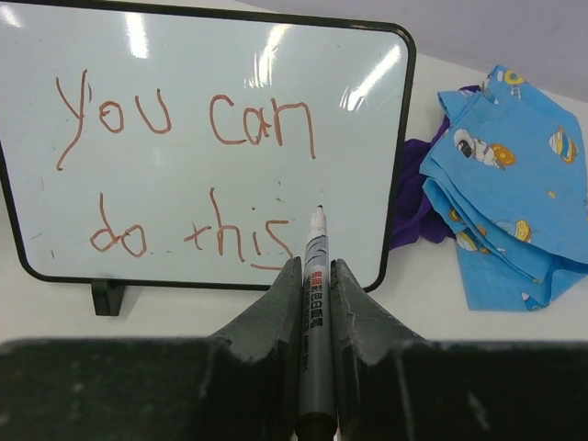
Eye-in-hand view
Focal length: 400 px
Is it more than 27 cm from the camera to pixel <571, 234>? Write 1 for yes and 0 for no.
1

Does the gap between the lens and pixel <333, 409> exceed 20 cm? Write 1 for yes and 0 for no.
0

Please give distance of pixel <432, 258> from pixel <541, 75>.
39.5 cm

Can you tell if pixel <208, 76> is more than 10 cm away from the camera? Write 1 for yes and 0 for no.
1

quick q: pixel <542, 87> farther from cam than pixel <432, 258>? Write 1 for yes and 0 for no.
1

